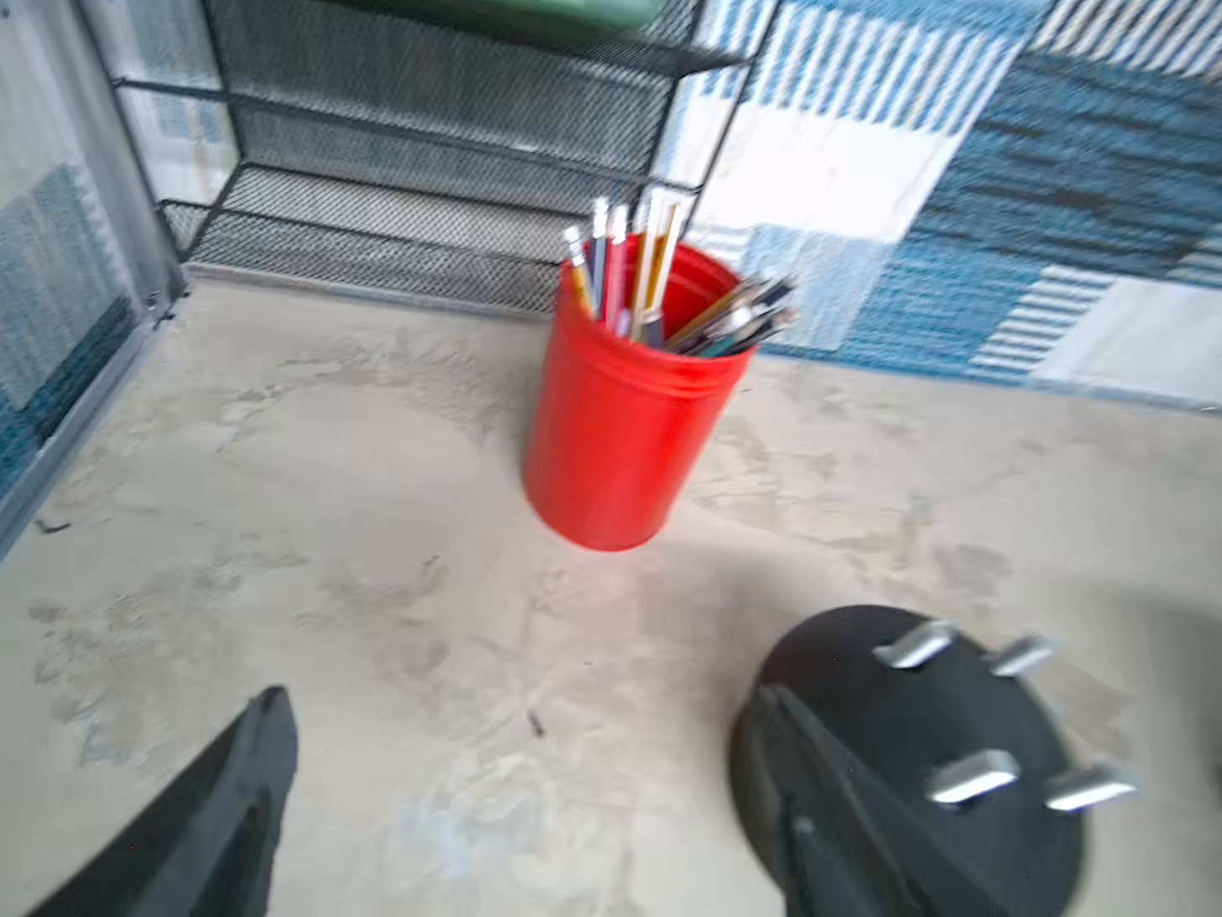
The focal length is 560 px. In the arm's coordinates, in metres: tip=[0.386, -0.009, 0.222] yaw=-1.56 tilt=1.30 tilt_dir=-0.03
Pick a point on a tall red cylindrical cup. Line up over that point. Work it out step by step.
Tall red cylindrical cup: pixel (632, 404)
Where the gripper would land: (460, 914)
Offset right in the picture ≈ 0.061 m
Offset up in the picture ≈ 0.165 m
Picture right, in the arm's axes = (cos(yaw), sin(yaw)) = (cos(-1.56), sin(-1.56)) = (0.011, -1.000)
Picture up, in the arm's axes = (-sin(yaw), cos(yaw)) = (1.000, 0.011)
Move = offset right * picture right + offset up * picture up = 0.061 * (0.011, -1.000) + 0.165 * (1.000, 0.011) = (0.166, -0.059) m
Target = tip + move = (0.386, -0.009) + (0.166, -0.059) = (0.552, -0.068) m
Distance to move = sqrt(0.166^2 + (-0.059)^2) = 0.176 m
Already lined up (within 0.02 m)? 0.176 >= 0.02, so no
